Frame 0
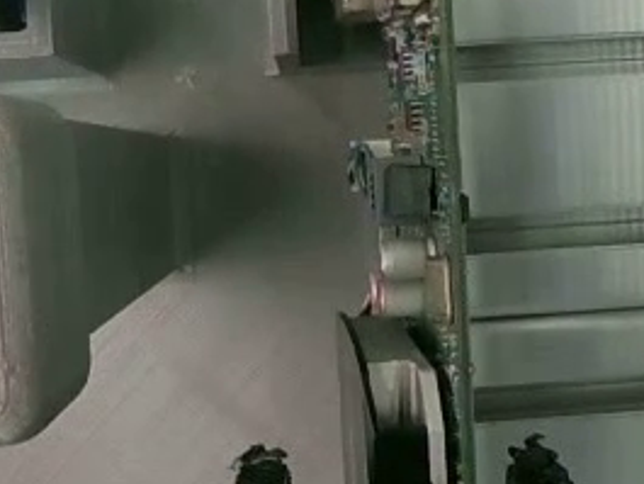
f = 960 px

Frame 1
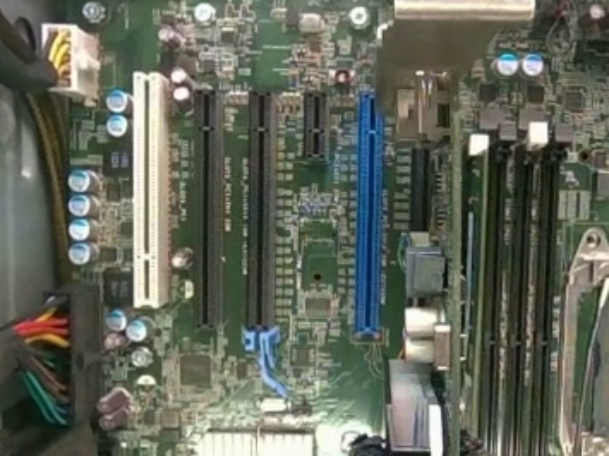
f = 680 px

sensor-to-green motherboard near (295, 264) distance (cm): 26.4
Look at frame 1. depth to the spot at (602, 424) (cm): 25.2
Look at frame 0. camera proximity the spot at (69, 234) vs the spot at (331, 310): spot at (69, 234)
